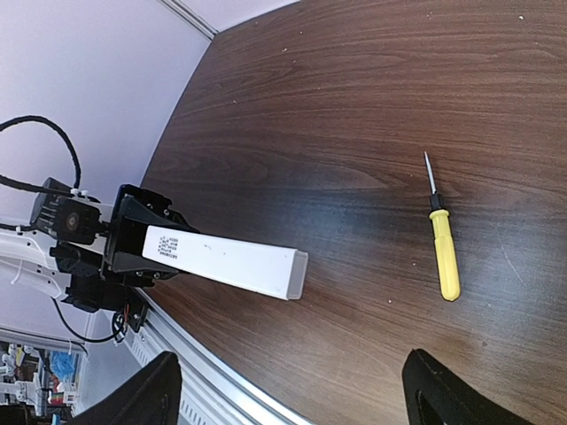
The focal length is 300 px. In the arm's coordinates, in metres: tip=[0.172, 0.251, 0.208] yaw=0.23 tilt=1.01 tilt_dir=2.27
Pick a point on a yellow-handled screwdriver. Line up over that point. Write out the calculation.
Yellow-handled screwdriver: at (439, 214)
Going straight down, the gripper lands at: (422, 344)
Gap right in the picture ~ 0.036 m
Gap up in the picture ~ 0.112 m
Picture right, in the arm's axes = (cos(yaw), sin(yaw)) = (cos(0.23), sin(0.23)) = (0.974, 0.228)
Picture up, in the arm's axes = (-sin(yaw), cos(yaw)) = (-0.228, 0.974)
Move = gap right * picture right + gap up * picture up = 0.036 * (0.974, 0.228) + 0.112 * (-0.228, 0.974) = (0.010, 0.117) m
Target = tip + move = (0.172, 0.251) + (0.010, 0.117) = (0.182, 0.368) m
Length of the move = sqrt(0.010**2 + 0.117**2) = 0.117 m
Lined up before moving (within 0.02 m)? 0.117 >= 0.02, so no
